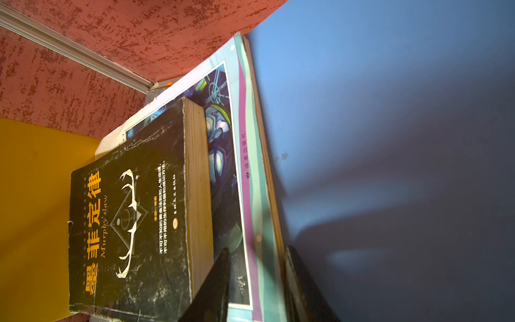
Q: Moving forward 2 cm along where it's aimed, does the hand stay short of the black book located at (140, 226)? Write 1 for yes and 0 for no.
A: 1
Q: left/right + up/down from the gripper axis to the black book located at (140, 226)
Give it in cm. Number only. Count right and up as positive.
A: (-8.8, -2.3)
